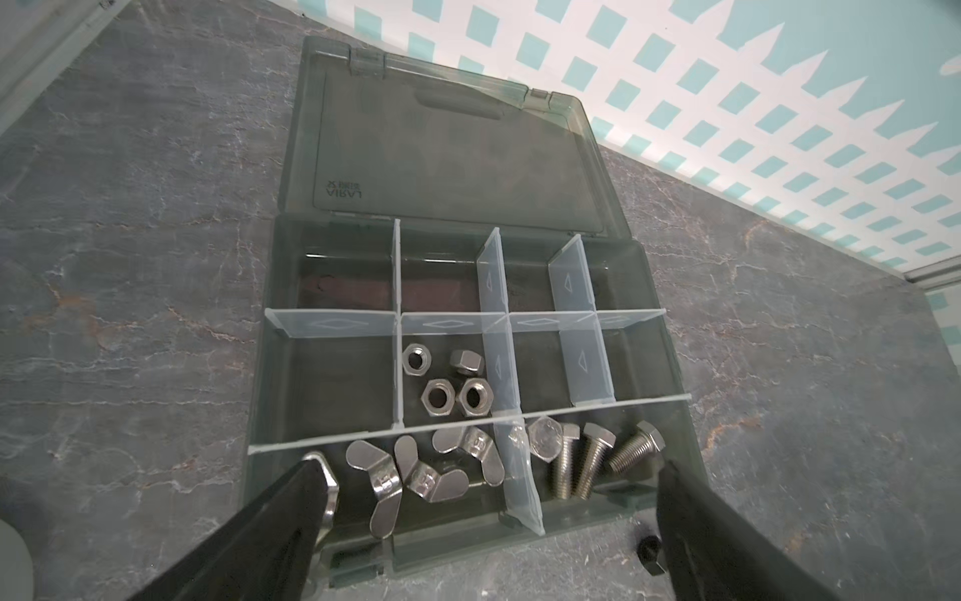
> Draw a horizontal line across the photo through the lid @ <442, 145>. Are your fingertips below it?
Yes
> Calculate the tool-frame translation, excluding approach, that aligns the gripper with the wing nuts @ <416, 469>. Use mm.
Left: 44 millimetres; down: 108 millimetres
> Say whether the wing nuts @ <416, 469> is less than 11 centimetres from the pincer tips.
No
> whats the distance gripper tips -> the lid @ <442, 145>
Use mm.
303 millimetres
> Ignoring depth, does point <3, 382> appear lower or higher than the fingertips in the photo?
Higher
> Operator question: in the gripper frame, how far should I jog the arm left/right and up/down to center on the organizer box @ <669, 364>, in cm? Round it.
Right: 15 centimetres; down: 9 centimetres
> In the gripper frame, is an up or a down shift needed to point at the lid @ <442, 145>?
Up
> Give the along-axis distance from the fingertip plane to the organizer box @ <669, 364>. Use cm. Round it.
16 centimetres
